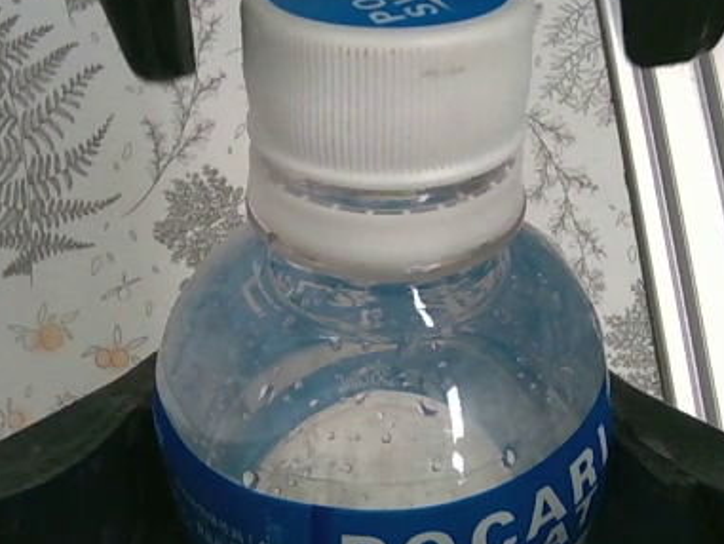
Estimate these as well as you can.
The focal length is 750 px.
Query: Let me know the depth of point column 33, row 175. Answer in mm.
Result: 384 mm
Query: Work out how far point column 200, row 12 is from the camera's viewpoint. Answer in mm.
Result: 390 mm
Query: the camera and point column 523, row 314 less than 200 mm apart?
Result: yes
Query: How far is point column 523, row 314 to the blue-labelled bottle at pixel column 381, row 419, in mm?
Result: 21 mm
